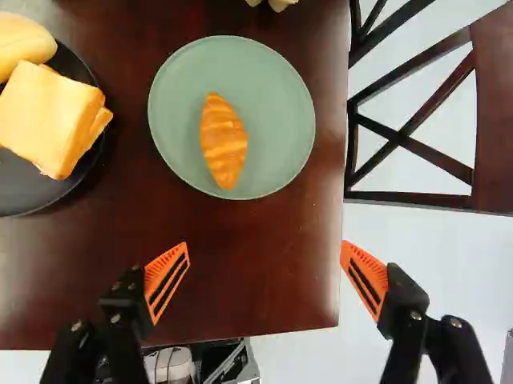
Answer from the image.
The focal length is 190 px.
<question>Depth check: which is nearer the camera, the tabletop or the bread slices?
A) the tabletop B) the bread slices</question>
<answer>B</answer>
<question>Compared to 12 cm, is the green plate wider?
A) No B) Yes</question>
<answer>B</answer>
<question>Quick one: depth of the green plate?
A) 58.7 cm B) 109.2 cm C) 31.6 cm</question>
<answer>C</answer>
